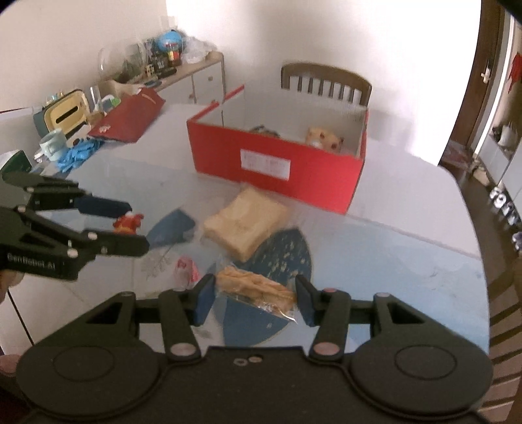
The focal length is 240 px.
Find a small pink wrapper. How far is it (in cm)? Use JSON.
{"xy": [186, 266], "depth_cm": 27.8}
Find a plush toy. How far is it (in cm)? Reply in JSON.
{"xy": [325, 137], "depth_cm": 44.1}
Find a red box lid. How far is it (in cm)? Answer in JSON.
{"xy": [130, 114], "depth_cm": 56.2}
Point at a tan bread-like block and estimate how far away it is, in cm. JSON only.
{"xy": [245, 222], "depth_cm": 32.2}
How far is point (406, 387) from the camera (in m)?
0.037
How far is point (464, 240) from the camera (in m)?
0.322
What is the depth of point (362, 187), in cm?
40.8
